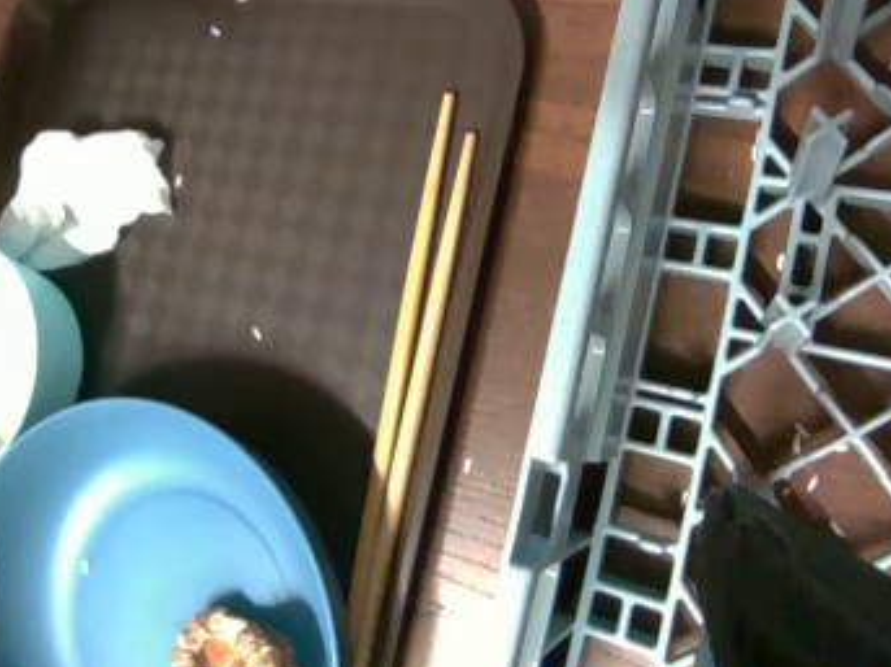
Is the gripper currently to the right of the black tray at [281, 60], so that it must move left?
Yep.

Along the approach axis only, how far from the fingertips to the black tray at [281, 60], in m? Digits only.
0.337

